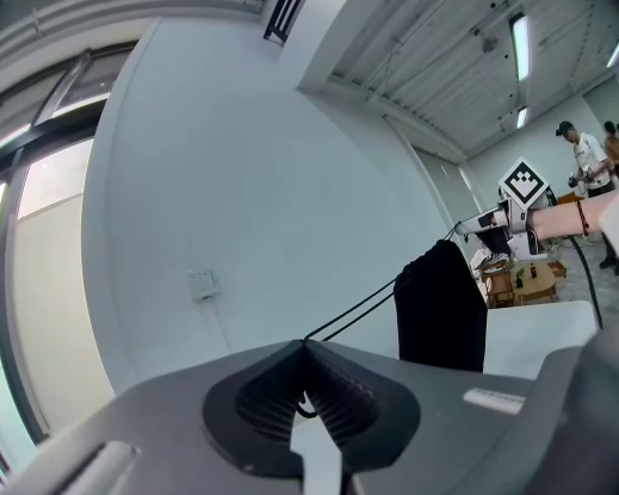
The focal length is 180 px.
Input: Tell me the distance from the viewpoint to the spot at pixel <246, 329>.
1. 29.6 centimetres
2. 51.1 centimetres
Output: 2. 51.1 centimetres
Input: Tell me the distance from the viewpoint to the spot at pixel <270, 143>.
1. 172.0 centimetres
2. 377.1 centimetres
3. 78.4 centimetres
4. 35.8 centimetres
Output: 3. 78.4 centimetres
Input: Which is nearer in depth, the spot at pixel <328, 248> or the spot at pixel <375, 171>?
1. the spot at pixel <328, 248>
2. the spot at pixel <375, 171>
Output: 1. the spot at pixel <328, 248>
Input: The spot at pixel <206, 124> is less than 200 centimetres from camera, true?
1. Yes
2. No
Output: 1. Yes
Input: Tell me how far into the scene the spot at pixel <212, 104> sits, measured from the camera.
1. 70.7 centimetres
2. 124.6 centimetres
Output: 1. 70.7 centimetres
